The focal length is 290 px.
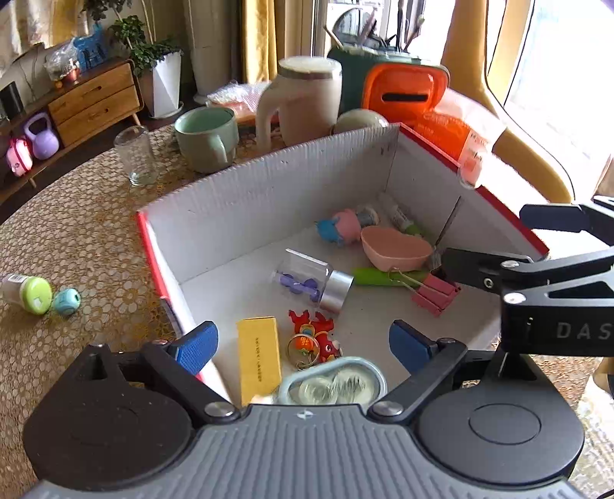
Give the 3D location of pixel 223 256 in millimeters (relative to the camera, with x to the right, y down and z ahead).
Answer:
(-80, 1, 280)

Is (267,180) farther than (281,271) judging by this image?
No

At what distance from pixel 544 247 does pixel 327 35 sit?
5.890 feet

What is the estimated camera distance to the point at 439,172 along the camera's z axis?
258mm

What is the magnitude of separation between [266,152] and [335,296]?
0.26 m

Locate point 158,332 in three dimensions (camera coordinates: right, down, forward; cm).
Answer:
(-14.0, 7.5, 24.5)

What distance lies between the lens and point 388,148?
0.968 ft

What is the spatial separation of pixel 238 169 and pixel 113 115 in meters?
1.55

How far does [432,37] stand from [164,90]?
7.803 ft

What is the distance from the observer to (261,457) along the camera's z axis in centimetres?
4.4

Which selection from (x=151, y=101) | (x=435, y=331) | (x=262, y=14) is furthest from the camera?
(x=151, y=101)

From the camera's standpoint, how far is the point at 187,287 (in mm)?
271

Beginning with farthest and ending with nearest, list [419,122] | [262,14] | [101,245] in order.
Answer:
[262,14], [419,122], [101,245]

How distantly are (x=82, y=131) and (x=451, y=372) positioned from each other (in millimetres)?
1751

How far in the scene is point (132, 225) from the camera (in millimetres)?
325

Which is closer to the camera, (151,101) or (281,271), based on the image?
(281,271)

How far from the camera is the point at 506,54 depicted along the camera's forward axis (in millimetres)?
654

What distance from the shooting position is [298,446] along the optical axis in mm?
48

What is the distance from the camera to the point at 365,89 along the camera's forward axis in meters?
0.37

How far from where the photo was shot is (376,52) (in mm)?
358

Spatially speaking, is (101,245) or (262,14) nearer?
(101,245)

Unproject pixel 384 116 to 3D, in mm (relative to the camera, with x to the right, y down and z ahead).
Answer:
(131, -226, 418)

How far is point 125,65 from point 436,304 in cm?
168.7
